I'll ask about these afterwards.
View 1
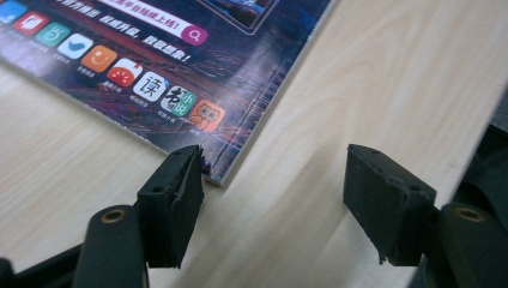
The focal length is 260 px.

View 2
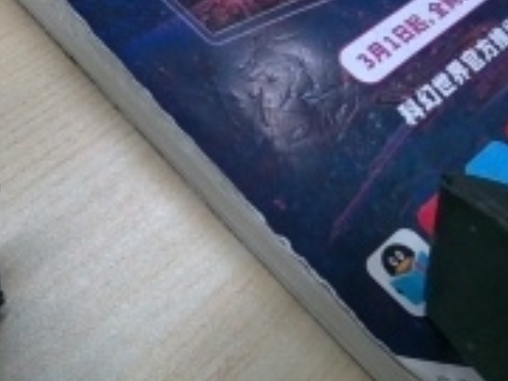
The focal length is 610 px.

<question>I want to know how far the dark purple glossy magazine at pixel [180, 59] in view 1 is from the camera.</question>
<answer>0.13m.</answer>
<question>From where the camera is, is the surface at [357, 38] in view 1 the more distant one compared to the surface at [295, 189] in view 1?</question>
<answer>Yes.</answer>
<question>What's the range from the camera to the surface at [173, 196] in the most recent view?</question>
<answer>0.12m.</answer>
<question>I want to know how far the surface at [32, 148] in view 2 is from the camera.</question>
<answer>0.11m.</answer>
